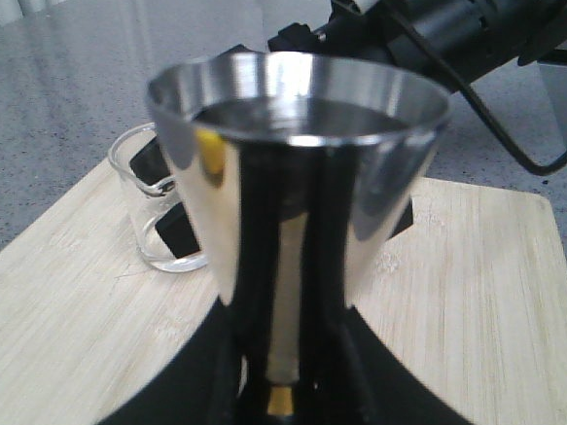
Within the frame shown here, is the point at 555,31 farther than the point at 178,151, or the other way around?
the point at 555,31

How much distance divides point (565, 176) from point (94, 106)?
14.98 inches

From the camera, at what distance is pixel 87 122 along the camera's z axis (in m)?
0.398

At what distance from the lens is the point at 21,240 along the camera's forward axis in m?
0.256

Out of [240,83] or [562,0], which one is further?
[562,0]

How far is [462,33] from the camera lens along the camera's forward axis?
229 mm

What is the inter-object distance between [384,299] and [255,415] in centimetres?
16.6

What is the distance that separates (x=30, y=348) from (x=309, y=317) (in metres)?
0.174

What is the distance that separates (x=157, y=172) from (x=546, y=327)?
0.187 metres

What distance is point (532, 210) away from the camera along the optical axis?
279 mm

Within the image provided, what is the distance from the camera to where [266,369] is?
0.285ft

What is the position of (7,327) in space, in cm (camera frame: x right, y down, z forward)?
(-11.9, 4.9, 21.3)

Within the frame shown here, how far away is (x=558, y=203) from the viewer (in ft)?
1.034

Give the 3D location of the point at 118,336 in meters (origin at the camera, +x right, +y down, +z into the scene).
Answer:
(-0.071, 0.053, 0.210)

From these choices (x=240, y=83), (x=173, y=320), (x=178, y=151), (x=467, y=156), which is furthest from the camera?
(x=467, y=156)

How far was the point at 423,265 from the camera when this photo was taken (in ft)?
0.798

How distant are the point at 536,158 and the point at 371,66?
32.8cm

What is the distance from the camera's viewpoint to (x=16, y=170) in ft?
1.116

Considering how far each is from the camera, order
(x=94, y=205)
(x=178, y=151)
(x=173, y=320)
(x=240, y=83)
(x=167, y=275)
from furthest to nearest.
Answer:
(x=94, y=205)
(x=167, y=275)
(x=173, y=320)
(x=240, y=83)
(x=178, y=151)

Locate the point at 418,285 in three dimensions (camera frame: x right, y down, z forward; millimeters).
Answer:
(65, 35, 232)

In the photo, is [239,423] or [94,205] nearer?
[239,423]

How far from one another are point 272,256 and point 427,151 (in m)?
0.025

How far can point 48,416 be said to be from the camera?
0.182 m
